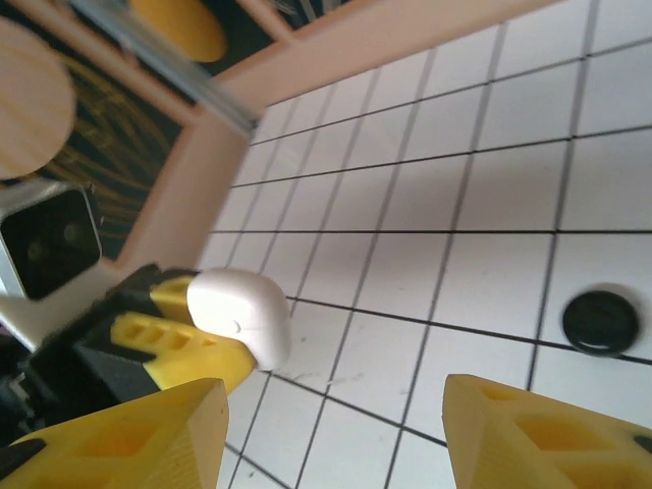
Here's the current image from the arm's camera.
I need the actual distance from the black case at pixel (601, 322) to the spot at pixel (125, 234), not the on-screen one.
roughly 74.0 centimetres
The black case at pixel (601, 322) is how far from the camera?
roughly 28.8 centimetres
Determine the distance from the spot at pixel (92, 218) to the spot at pixel (240, 466).
roughly 39.6 centimetres
